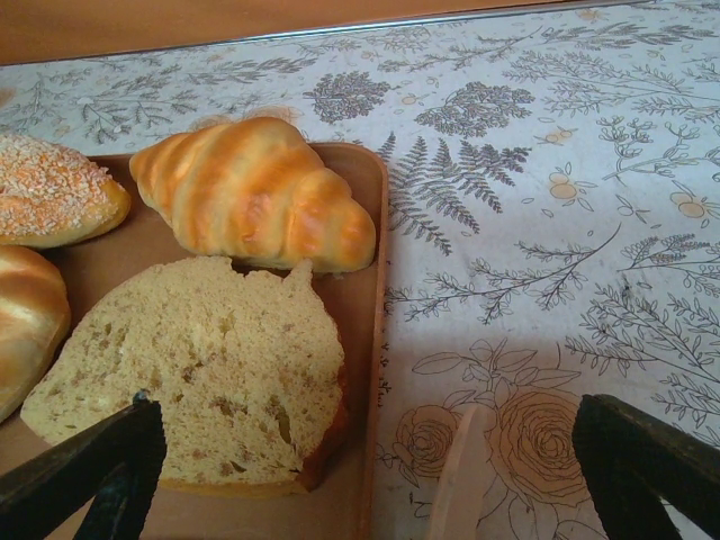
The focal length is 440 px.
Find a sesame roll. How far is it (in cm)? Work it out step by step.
Position in the image: (51, 194)
Edge pixels: (65, 146), (65, 244)
Apparent size = 244 - 146 = 98 px
Real size: about 5.0 cm
Distance = focal length * real size / apparent size = 440 * 5.0 / 98 = 22.4 cm
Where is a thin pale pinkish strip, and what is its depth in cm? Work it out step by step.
Position in the image: (456, 478)
Edge pixels: (442, 469), (490, 483)
Apparent size = sqrt((490 - 442)^2 + (483 - 469)^2) = 50 px
Real size: about 1.7 cm
Distance = focal length * real size / apparent size = 440 * 1.7 / 50 = 15.0 cm
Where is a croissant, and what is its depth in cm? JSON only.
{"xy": [253, 191], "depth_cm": 18.6}
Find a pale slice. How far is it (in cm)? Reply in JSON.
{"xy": [203, 360], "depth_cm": 16.1}
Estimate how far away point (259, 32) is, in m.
0.387
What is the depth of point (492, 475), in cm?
14.9
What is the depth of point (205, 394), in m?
0.151
